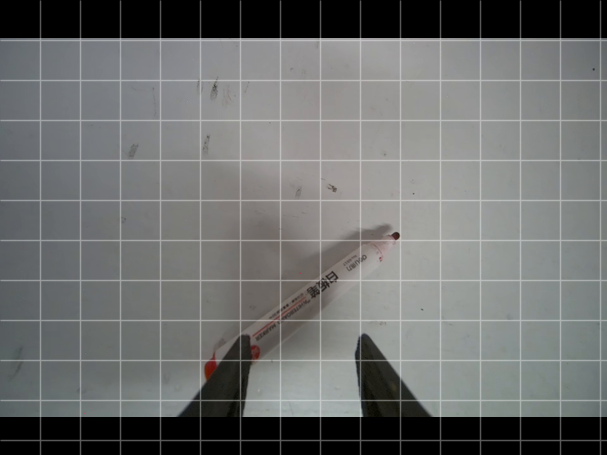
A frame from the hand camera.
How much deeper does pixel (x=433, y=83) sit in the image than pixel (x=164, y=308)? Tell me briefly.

Approximately 6.7 centimetres.

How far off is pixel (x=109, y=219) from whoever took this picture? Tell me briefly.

Looks like 11.4 centimetres.

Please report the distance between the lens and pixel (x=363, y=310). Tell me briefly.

I'd say 13.3 centimetres.

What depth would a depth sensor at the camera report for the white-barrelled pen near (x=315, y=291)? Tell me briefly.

It's 11.6 centimetres away.

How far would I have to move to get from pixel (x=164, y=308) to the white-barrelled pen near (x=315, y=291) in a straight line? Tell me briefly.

Roughly 8.0 centimetres.

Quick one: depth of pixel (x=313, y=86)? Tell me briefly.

The depth is 15.5 centimetres.

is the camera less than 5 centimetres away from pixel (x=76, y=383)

no

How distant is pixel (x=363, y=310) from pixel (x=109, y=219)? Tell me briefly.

15.2 centimetres or so.

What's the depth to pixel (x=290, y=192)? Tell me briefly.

Depth: 13.7 centimetres.

